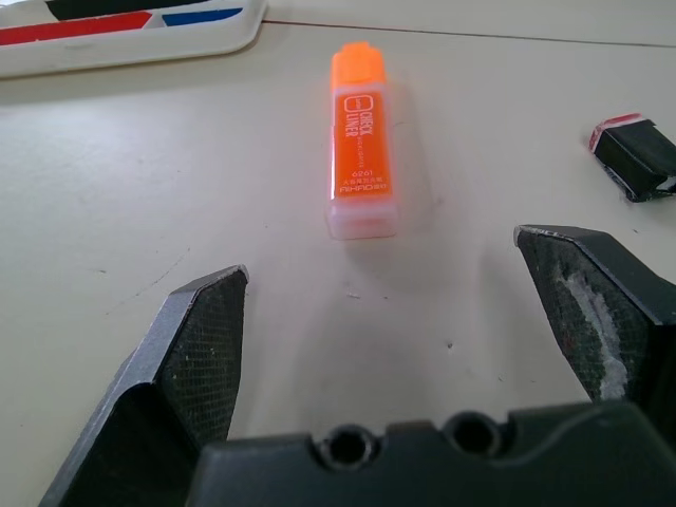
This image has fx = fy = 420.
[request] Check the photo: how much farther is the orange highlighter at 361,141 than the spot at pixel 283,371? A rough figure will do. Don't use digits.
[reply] Four centimetres.
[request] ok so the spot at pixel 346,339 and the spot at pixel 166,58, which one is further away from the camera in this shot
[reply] The spot at pixel 166,58.
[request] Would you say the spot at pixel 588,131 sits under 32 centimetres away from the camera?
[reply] Yes.
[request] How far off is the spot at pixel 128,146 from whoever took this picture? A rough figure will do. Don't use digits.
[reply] Eighteen centimetres.
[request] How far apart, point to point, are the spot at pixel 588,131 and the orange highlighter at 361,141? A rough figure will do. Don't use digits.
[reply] Ten centimetres.
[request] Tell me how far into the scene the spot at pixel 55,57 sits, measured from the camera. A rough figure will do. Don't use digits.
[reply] Twenty-three centimetres.
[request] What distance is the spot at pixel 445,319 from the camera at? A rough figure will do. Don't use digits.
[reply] Eleven centimetres.
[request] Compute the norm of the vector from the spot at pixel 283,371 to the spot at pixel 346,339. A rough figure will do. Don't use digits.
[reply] Two centimetres.
